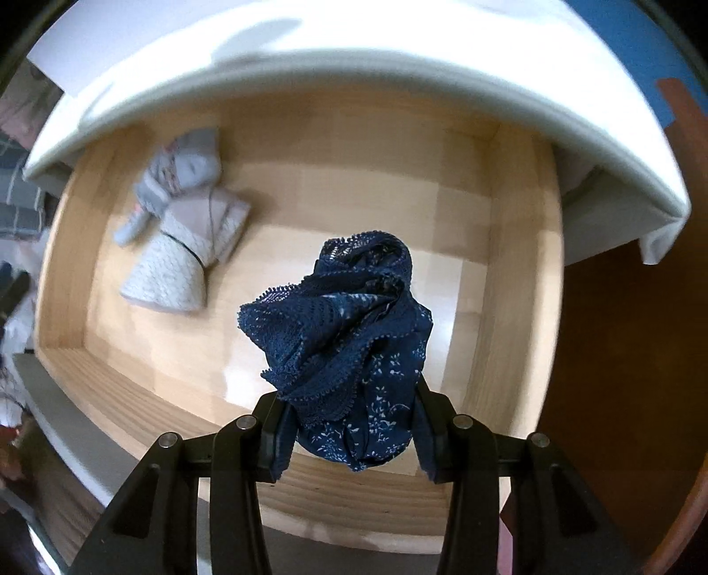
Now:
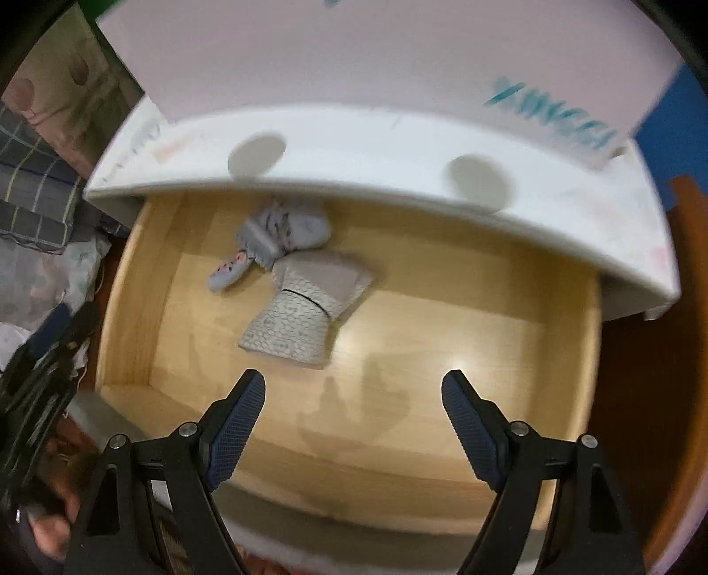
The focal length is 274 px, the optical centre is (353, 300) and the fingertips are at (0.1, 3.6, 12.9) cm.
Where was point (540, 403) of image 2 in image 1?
[487, 373]
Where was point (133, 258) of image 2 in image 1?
[61, 224]
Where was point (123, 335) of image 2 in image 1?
[55, 298]
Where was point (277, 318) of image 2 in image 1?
[146, 261]
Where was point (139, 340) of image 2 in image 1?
[71, 303]
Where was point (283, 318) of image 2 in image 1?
[149, 260]
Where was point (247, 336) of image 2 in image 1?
[126, 283]
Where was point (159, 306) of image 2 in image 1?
[90, 268]
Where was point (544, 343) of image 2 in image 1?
[488, 290]
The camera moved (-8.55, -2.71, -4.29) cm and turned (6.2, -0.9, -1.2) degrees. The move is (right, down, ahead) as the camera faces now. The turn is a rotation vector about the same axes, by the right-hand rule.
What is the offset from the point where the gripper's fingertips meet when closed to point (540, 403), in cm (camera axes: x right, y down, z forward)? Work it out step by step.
Same point in image 1: (487, 373)
Lens distortion: too large to triangulate
Estimated depth ~ 19.4 cm
Right of the camera ~ 17.2 cm
Down from the camera ~ 9.4 cm
Offset = (right, down, depth) - fingertips = (17.2, 9.4, 19.4) - (0.1, 3.6, 12.9) = (17.1, 5.8, 6.5) cm
Between the fingers? no
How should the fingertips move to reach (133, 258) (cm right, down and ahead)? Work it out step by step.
Same point in image 1: (61, 224)
Lens distortion: too large to triangulate
Estimated depth ~ 20.5 cm
Right of the camera ~ -21.9 cm
Down from the camera ~ -4.3 cm
Offset = (right, down, depth) - fingertips = (-21.9, -4.3, 20.5) - (0.1, 3.6, 12.9) = (-22.0, -7.9, 7.6) cm
Between the fingers? no
